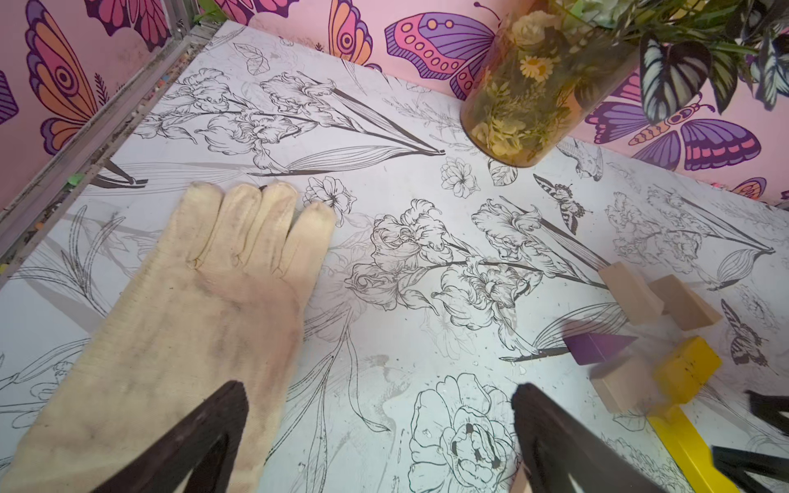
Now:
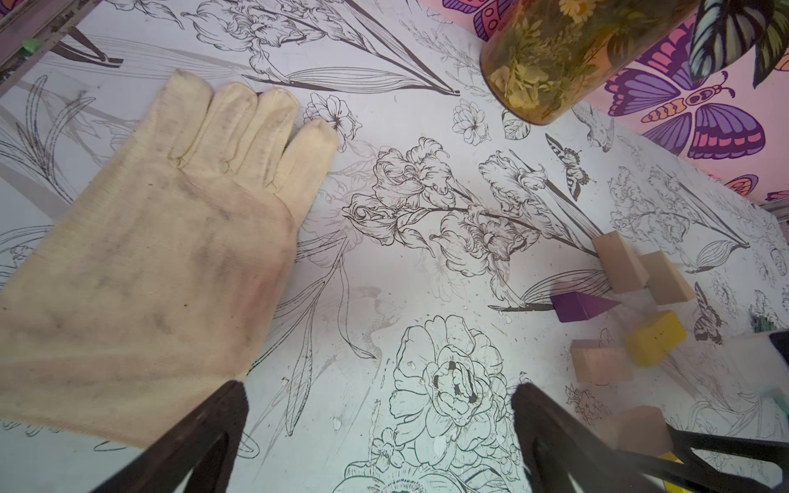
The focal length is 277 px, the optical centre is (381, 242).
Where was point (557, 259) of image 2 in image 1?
[564, 297]
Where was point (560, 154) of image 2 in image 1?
[551, 191]
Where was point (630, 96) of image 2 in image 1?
[612, 125]
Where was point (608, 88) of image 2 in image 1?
[588, 120]
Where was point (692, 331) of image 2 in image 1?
[729, 355]
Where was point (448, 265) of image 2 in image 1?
[452, 321]
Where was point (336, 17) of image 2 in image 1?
[326, 107]
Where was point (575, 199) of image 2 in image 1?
[573, 232]
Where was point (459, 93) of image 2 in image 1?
[444, 151]
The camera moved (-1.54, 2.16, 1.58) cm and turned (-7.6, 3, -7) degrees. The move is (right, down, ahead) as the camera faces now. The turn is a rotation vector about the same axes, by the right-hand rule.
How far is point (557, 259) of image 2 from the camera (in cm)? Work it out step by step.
In image 1: (564, 297)
Lens distortion: small
Without the rotation = (564, 297) rotated by (7.6, -3, 7) degrees = (535, 278)
Parallax in x = 535 - 557 = -22 px
Pixels from centre = 535 - 381 = 154 px
Depth = (focal length × move right - pixels from centre × move ahead) / parallax = (277 × (-1.54) - 154 × 1.58) / (-22) = (-426.58 - 243.32) / (-22) = -669.9 / (-22) = 30.4 cm
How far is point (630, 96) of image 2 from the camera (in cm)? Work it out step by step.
In image 1: (612, 125)
Lens distortion: small, but non-square pixels can throw off triangulation
Depth by eye ≈ 47.2 cm
